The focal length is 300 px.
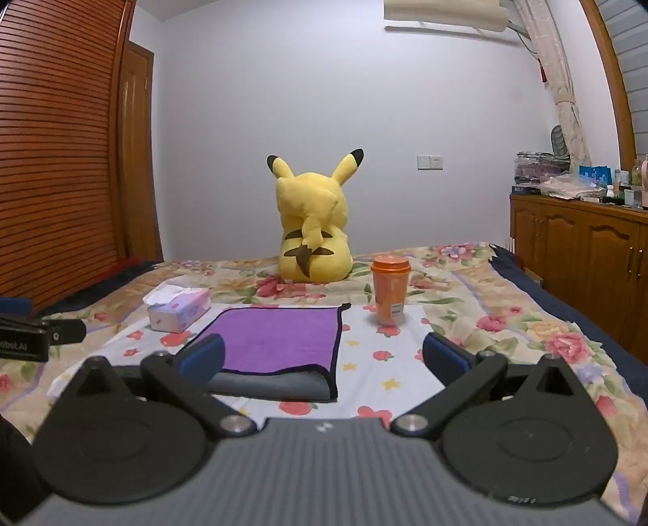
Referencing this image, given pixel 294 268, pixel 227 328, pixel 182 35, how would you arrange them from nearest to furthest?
pixel 227 328
pixel 294 268
pixel 182 35

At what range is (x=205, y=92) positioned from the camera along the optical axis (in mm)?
1775

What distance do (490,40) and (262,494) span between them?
8.279 feet

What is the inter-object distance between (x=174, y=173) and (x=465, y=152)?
2.06 meters

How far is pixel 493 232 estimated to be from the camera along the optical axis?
6.049 feet

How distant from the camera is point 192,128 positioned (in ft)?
6.07

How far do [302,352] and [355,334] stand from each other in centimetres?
12.0

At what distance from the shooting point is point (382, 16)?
1536 millimetres

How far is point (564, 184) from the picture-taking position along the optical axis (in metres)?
1.20

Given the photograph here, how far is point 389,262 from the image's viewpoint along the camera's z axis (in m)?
0.58

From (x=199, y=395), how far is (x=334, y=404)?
35.3 centimetres

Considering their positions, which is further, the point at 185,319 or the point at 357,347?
the point at 185,319

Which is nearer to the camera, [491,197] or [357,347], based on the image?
[357,347]

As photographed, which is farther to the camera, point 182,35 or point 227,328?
point 182,35

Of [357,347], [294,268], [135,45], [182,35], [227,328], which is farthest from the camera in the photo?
[182,35]

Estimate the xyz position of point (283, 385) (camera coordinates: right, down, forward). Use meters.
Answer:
(-0.061, 0.170, 0.398)

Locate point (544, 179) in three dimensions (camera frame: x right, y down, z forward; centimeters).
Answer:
(130.2, -51.8, 139.1)

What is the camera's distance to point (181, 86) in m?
1.77

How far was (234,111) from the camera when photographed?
70.99 inches

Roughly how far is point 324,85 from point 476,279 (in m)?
1.57

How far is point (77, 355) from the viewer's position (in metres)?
0.48

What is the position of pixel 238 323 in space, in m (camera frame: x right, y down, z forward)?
(-0.197, 0.128, 0.644)

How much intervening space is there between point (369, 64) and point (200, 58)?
1257mm
